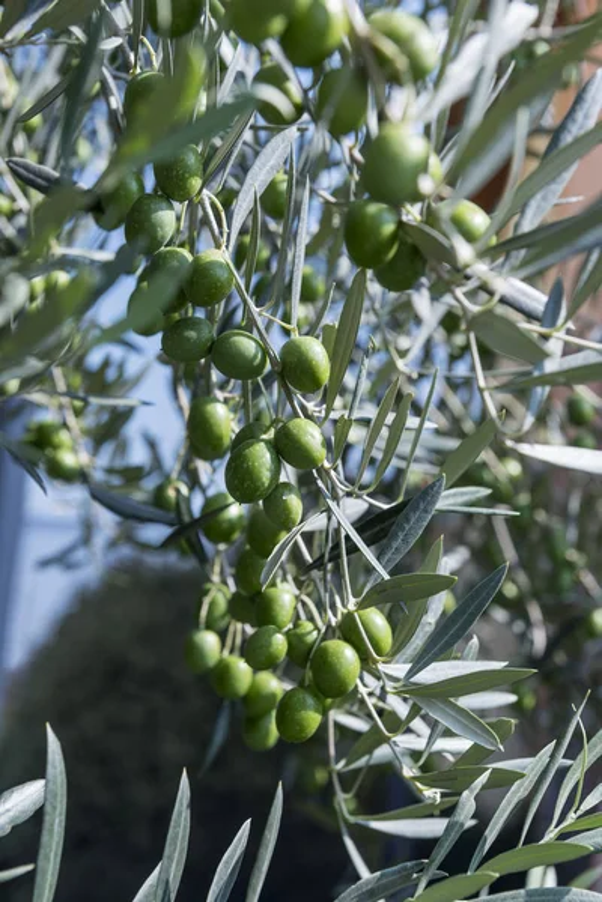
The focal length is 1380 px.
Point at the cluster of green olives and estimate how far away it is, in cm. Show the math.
Pixel: (280, 659)
Endpoints: (187, 641), (370, 665)
Size in pixels = √((370 - 187)² + (665 - 641)²) = 185 px
True size ≈ 6.7 cm
Distance = focal length · true size / size in pixels = 1380 · 6.7 / 185 = 50.0 cm
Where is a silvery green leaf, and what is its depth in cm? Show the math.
Pixel: (261, 178)
Endpoints: (229, 248), (294, 127)
Size in pixels = √((294 - 229)² + (248 - 127)²) = 137 px
True size ≈ 4.4 cm
Distance = focal length · true size / size in pixels = 1380 · 4.4 / 137 = 44.3 cm
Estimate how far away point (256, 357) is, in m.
0.429
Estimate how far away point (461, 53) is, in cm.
36.3
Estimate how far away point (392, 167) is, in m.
0.341
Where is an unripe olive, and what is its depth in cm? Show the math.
Pixel: (209, 429)
Endpoints: (206, 399), (212, 459)
Size in pixels = √((212 - 206)² + (459 - 399)²) = 60 px
True size ≈ 2.1 cm
Distance = focal length · true size / size in pixels = 1380 · 2.1 / 60 = 48.3 cm
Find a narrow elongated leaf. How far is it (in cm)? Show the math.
Pixel: (346, 337)
Endpoints: (327, 415), (361, 269)
Size in pixels = √((361 - 327)² + (415 - 269)²) = 150 px
True size ≈ 4.7 cm
Distance = focal length · true size / size in pixels = 1380 · 4.7 / 150 = 43.2 cm
